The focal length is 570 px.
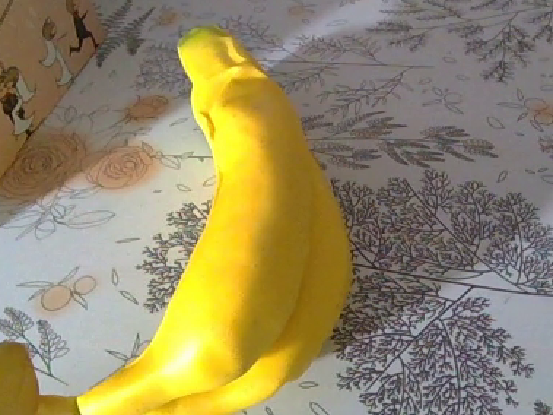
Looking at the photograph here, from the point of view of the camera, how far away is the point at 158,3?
35.1 cm

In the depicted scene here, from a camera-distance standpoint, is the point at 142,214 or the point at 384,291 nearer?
the point at 384,291

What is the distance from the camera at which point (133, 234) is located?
0.238 metres

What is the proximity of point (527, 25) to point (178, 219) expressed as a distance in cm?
20.7

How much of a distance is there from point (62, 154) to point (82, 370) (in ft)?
0.372

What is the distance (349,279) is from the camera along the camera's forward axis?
0.185m

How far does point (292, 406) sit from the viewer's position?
0.605 ft

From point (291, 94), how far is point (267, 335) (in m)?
0.158

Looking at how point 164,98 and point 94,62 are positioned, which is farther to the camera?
point 94,62

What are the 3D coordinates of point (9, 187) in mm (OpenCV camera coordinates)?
(-121, -9, 265)

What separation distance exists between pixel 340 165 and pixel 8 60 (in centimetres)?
15.8

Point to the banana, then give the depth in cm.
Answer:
(237, 256), 14.7 cm

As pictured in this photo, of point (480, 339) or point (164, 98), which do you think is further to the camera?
point (164, 98)

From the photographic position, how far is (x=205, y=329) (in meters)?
0.144

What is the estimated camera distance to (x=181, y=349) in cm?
14.6

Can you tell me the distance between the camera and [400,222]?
0.728ft

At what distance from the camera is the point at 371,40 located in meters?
0.298

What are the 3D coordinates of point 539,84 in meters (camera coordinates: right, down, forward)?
(0.125, -0.058, 0.259)
